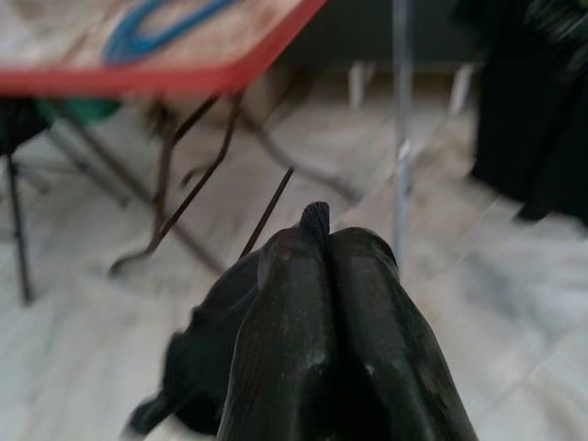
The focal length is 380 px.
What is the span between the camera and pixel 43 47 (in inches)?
10.81

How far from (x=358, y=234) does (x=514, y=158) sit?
869mm

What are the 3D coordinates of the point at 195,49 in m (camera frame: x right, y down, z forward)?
(-0.066, -0.108, 0.231)

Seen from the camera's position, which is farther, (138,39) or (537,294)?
(537,294)

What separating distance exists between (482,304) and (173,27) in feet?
2.81

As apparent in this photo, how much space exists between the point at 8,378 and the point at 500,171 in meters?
1.26

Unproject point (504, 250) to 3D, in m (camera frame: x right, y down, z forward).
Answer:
(0.526, 0.074, 0.948)

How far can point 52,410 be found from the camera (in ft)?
2.68

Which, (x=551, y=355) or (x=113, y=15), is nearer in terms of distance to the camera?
(x=113, y=15)

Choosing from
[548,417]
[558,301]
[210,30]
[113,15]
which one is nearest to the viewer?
[210,30]

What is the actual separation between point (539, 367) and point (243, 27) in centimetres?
85.6

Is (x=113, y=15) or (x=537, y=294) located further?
(x=537, y=294)

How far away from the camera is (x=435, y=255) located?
3.167ft

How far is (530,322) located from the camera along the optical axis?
82.3 cm

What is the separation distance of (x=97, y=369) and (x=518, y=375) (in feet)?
3.04

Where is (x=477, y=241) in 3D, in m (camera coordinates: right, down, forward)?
(0.470, 0.052, 0.980)

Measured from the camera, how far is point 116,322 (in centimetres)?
94.2

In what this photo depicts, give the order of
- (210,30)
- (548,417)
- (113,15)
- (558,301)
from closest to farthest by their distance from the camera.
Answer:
(210,30) < (113,15) < (548,417) < (558,301)

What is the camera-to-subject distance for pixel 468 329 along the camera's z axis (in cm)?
82.7

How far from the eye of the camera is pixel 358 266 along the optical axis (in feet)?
0.24

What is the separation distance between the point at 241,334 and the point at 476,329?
0.89 metres

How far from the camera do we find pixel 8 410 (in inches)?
32.76

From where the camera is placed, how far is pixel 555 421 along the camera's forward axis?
69.5 cm
